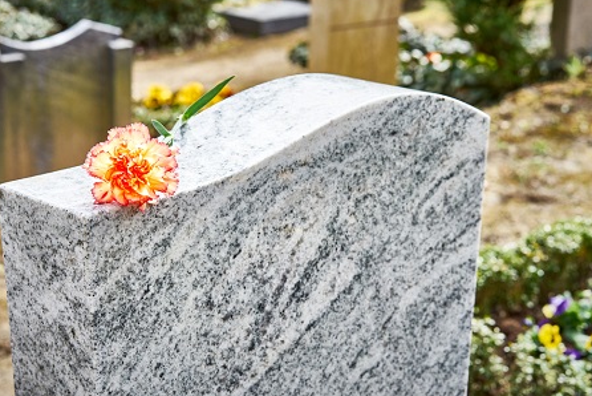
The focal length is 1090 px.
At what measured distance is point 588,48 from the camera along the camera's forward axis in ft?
30.7

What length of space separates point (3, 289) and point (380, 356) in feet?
10.1

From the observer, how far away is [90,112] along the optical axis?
22.4 feet

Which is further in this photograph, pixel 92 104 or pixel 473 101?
pixel 473 101

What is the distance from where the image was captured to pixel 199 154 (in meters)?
2.61

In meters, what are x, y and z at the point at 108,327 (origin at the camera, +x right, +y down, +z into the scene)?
(-0.40, 0.28, 2.35)

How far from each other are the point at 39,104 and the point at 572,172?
332 cm

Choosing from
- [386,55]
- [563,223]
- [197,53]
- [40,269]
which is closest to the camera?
[40,269]

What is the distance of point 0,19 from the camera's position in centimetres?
1125

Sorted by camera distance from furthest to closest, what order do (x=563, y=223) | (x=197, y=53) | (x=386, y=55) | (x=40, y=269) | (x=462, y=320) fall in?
1. (x=197, y=53)
2. (x=386, y=55)
3. (x=563, y=223)
4. (x=462, y=320)
5. (x=40, y=269)

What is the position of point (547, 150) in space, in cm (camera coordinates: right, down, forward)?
(165, -31, 725)

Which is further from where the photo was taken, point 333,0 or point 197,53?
point 197,53

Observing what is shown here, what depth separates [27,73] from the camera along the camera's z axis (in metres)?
6.39

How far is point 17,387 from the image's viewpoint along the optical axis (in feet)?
8.66

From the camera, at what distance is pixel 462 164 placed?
3.05 metres

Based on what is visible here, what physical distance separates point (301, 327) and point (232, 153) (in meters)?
0.50

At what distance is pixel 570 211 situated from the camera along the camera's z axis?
20.7 ft

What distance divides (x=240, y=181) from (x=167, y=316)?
0.35 meters

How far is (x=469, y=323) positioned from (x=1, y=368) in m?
2.44

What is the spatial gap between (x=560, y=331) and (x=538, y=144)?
3.12 metres

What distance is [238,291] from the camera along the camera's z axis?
2.59 metres

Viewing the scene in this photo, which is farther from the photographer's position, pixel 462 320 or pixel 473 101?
pixel 473 101

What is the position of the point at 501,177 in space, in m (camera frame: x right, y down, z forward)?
(1.27, -0.13, 6.83)
